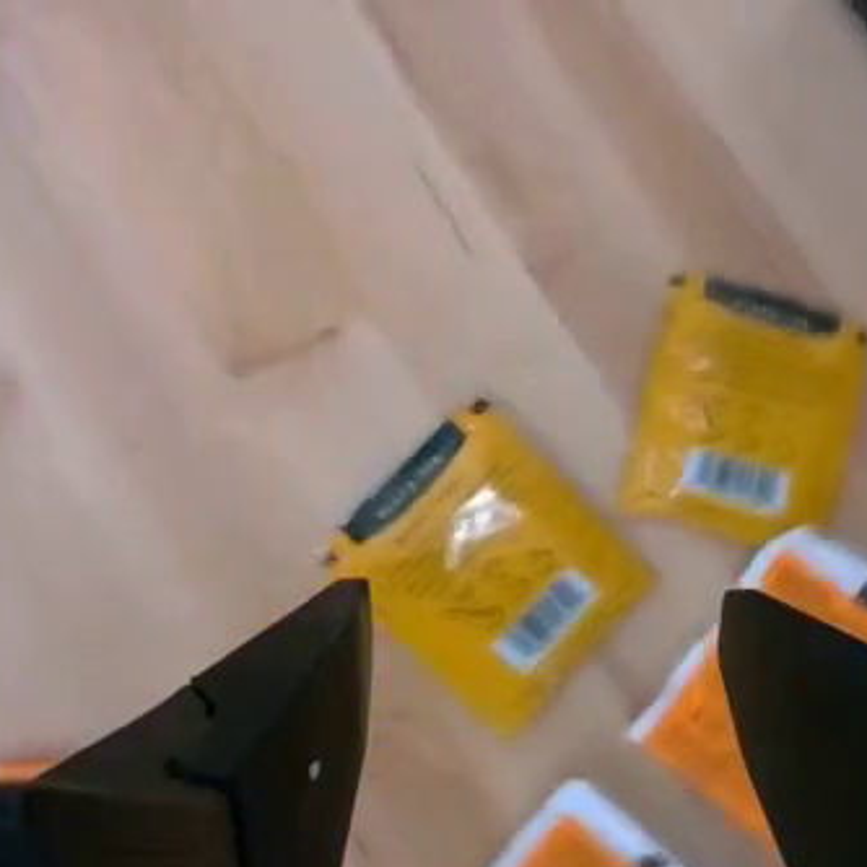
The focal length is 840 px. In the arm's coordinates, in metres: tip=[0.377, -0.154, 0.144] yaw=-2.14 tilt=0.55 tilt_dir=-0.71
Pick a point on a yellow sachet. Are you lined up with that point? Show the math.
Yellow sachet: pixel (489, 572)
Going straight down, the gripper lands at: (483, 632)
Error right in the image ~ 0.001 m
Error up in the image ~ 0.016 m
Image right, in the arm's axes = (cos(yaw), sin(yaw)) = (cos(-2.14), sin(-2.14)) = (-0.539, -0.842)
Image up, in the arm's axes = (-sin(yaw), cos(yaw)) = (0.842, -0.539)
Move = error right * image right + error up * image up = 0.001 * (-0.539, -0.842) + 0.016 * (0.842, -0.539) = (0.013, -0.009) m
Goal = tip + move = (0.377, -0.154) + (0.013, -0.009) = (0.390, -0.163) m
Length of the move = sqrt(0.013**2 + (-0.009)**2) = 0.016 m
Lined up (within 0.02 m)? 0.016 < 0.02, so yes
